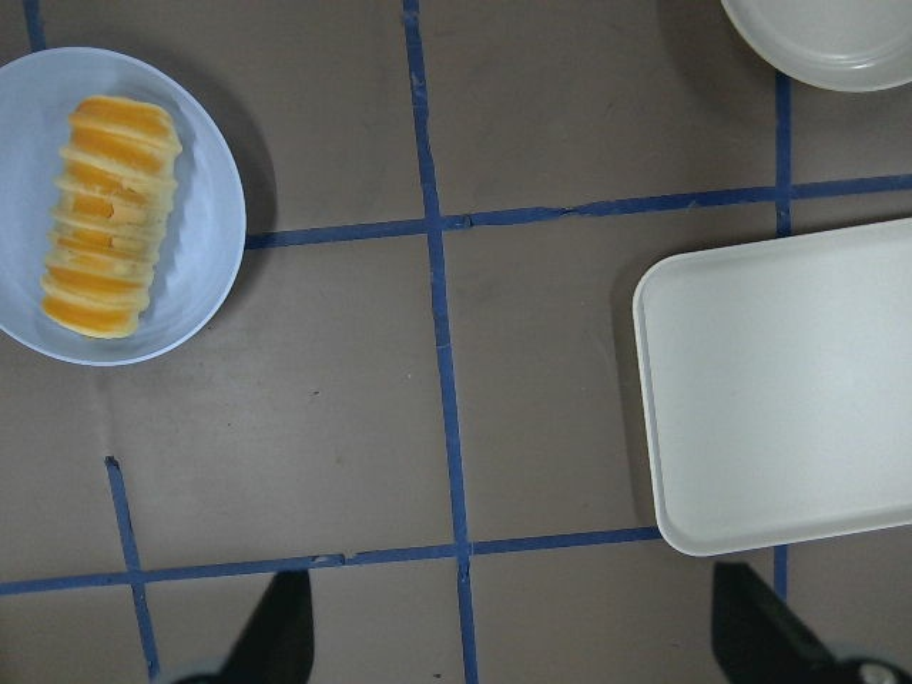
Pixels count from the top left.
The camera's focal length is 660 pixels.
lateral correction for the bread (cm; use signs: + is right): -21.9
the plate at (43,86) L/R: left
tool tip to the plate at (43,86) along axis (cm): 27.6
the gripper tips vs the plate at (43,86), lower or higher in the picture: lower
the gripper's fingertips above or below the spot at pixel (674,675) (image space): above
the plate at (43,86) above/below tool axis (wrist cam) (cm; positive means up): 19.4
